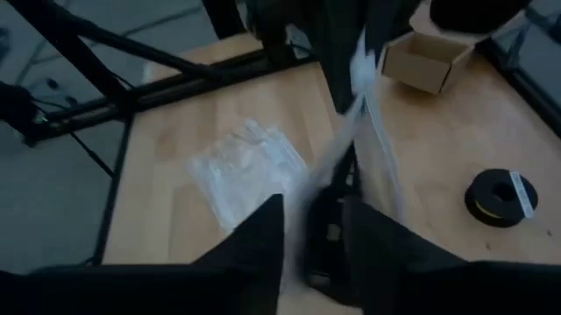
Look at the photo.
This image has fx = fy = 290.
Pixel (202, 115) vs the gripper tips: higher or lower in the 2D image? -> higher
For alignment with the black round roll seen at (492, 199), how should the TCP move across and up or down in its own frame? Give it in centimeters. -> right 24.4cm / down 11.3cm
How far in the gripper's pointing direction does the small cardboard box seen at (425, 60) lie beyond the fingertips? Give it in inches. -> around 14.2in
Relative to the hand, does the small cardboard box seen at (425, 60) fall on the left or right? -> right
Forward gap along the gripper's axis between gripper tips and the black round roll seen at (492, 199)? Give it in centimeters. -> around 21.0cm
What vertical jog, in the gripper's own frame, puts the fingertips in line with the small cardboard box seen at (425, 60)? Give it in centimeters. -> up 4.4cm
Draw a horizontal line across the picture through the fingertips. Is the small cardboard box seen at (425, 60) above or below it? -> above
